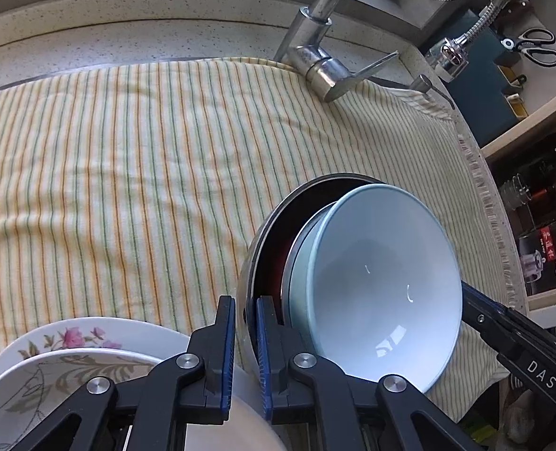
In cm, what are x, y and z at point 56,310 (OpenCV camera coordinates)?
(-13.4, 5.3, 13.5)

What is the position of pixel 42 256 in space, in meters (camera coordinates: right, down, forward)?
(-0.148, 0.019, 0.139)

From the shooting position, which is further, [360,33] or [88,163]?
[360,33]

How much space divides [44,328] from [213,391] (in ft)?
0.372

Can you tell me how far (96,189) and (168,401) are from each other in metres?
0.160

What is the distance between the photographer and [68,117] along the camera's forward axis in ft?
0.574

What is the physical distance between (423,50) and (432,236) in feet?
1.827

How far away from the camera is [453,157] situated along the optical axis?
0.365m

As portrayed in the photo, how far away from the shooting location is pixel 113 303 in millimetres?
152

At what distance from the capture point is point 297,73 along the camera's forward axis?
28.5 cm

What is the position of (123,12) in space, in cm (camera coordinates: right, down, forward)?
(-18.6, -27.4, 25.6)

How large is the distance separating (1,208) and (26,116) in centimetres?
8.6

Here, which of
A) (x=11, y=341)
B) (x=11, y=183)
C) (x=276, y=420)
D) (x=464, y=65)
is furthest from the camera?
(x=464, y=65)

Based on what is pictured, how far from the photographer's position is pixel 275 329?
0.096 m

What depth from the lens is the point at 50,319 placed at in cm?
13.1

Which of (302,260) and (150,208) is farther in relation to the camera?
(150,208)

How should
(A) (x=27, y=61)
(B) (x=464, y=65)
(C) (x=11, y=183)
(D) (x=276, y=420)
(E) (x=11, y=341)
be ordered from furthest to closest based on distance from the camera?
(B) (x=464, y=65) > (A) (x=27, y=61) > (C) (x=11, y=183) > (E) (x=11, y=341) > (D) (x=276, y=420)

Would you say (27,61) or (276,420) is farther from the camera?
(27,61)

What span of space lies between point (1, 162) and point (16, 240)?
0.069m

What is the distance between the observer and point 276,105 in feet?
0.844

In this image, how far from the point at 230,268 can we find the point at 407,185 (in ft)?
0.724

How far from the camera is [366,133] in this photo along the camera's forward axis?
29.6 cm

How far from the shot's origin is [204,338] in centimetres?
8.9
